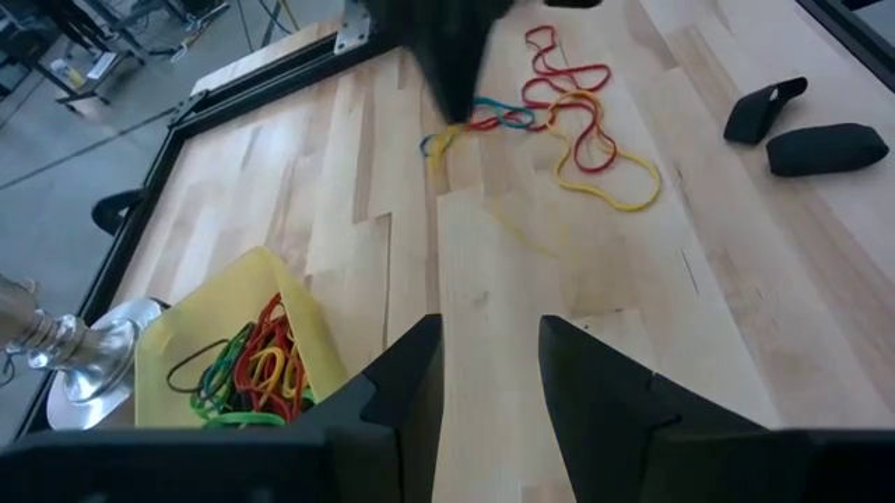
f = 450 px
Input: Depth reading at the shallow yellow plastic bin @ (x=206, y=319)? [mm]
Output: 363
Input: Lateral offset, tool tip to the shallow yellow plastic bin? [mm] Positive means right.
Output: -209
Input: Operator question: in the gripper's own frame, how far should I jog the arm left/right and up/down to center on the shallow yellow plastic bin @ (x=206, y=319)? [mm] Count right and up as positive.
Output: (-209, -117)
